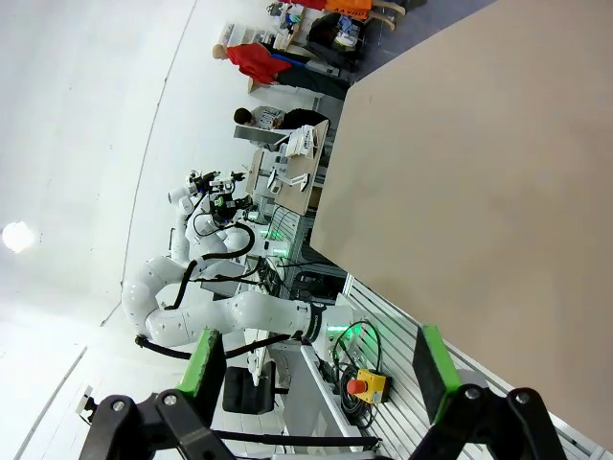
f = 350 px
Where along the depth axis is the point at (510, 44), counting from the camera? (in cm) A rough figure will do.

43

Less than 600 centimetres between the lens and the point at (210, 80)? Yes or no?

Yes

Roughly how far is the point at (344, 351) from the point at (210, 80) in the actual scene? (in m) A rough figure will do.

3.97

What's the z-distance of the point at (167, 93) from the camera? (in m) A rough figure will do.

3.83

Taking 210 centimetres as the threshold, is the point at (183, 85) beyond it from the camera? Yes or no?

Yes

